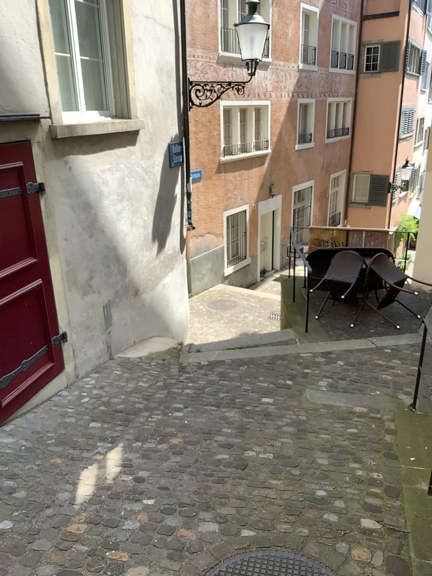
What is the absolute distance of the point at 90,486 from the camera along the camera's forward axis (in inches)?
111

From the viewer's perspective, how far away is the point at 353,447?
3.30m

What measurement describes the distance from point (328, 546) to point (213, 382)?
236 cm

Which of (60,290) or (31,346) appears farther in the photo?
(60,290)

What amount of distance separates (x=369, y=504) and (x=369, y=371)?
2415 millimetres

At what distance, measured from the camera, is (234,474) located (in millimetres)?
2949

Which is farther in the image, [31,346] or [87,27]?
[87,27]

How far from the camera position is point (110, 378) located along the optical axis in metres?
4.55

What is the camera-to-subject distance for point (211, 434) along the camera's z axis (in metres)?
3.49

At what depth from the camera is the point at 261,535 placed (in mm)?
2402

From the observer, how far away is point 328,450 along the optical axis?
3.27 metres

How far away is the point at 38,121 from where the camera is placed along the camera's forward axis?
142 inches

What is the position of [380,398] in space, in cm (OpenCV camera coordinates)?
(143, 98, 422)

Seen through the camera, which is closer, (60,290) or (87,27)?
(60,290)

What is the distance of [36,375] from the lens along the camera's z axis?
382 centimetres

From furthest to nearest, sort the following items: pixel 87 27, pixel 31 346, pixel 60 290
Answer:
pixel 87 27 → pixel 60 290 → pixel 31 346

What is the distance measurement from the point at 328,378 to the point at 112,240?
2.53 m

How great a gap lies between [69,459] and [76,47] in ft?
11.7

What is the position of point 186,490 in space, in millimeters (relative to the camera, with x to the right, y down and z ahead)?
(-174, 1177, 2779)

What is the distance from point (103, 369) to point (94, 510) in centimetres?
224

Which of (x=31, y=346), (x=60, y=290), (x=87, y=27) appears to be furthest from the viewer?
(x=87, y=27)

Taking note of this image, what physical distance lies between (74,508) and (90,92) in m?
3.64

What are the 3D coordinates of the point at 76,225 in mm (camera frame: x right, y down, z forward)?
(-1224, -534, 4203)
